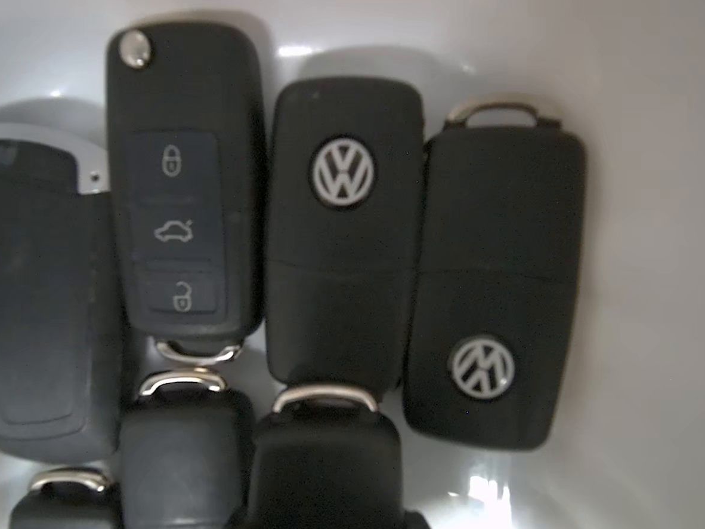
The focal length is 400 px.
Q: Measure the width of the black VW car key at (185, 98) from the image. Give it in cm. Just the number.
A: 3.2
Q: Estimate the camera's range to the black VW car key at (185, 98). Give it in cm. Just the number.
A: 7.8
